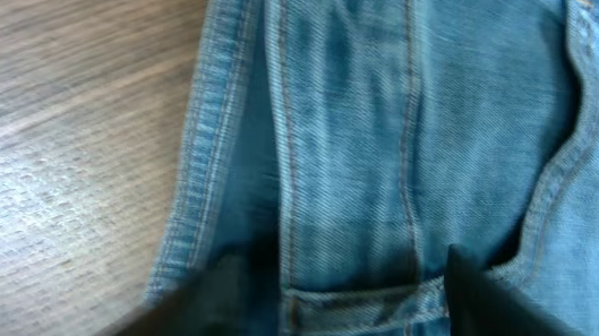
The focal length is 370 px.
Right now, the jeans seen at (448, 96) are 2 inches from the gripper tips.
